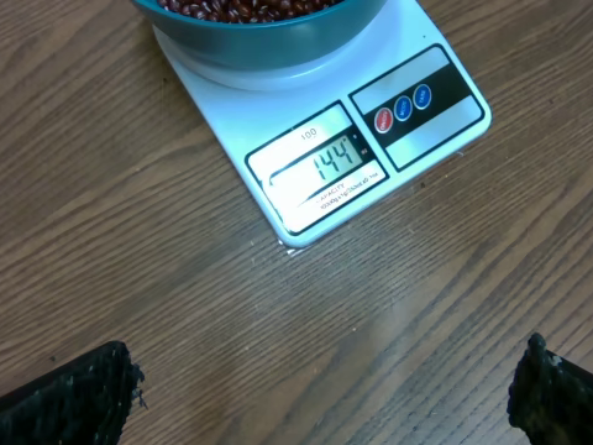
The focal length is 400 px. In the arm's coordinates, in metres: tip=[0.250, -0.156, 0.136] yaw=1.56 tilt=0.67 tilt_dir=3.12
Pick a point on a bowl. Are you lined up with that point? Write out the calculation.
Bowl: at (284, 43)
Where the gripper would land if lowered straight down: (327, 332)
Gap right in the image: about -0.020 m
Gap up in the image: about 0.128 m
Image right, in the arm's axes = (cos(yaw), sin(yaw)) = (cos(1.56), sin(1.56)) = (0.011, 1.000)
Image up, in the arm's axes = (-sin(yaw), cos(yaw)) = (-1.000, 0.011)
Move = gap right * image right + gap up * image up = -0.020 * (0.011, 1.000) + 0.128 * (-1.000, 0.011) = (-0.128, -0.019) m
Target = tip + move = (0.250, -0.156) + (-0.128, -0.019) = (0.122, -0.175) m
Distance to move = sqrt((-0.128)^2 + (-0.019)^2) = 0.129 m
Lined up (within 0.02 m)? 0.129 >= 0.02, so no
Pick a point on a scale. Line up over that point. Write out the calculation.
Scale: at (334, 125)
Where the gripper would land if lowered straight down: (327, 332)
Gap right in the image: about 0.003 m
Gap up in the image: about 0.120 m
Image right, in the arm's axes = (cos(yaw), sin(yaw)) = (cos(1.56), sin(1.56)) = (0.011, 1.000)
Image up, in the arm's axes = (-sin(yaw), cos(yaw)) = (-1.000, 0.011)
Move = gap right * image right + gap up * image up = 0.003 * (0.011, 1.000) + 0.120 * (-1.000, 0.011) = (-0.120, 0.004) m
Target = tip + move = (0.250, -0.156) + (-0.120, 0.004) = (0.130, -0.152) m
Distance to move = sqrt((-0.120)^2 + 0.004^2) = 0.120 m
Already lined up (within 0.02 m)? 0.120 >= 0.02, so no
